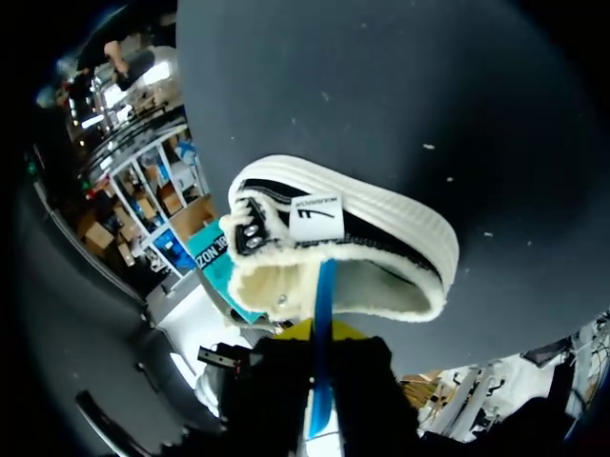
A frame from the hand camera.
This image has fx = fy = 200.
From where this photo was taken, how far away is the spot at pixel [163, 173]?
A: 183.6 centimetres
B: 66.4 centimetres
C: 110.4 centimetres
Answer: A
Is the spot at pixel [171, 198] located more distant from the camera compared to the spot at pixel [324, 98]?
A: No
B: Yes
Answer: B
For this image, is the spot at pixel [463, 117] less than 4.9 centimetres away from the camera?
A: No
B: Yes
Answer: A
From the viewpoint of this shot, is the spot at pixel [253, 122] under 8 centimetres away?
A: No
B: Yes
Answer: A
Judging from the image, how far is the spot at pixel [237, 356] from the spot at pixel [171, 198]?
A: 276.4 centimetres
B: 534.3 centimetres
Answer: A
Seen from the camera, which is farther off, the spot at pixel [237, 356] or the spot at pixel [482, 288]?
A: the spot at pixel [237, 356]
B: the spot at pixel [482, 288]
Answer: A
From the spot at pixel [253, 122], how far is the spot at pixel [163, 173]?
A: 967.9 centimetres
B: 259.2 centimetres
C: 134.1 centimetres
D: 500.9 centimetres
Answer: B
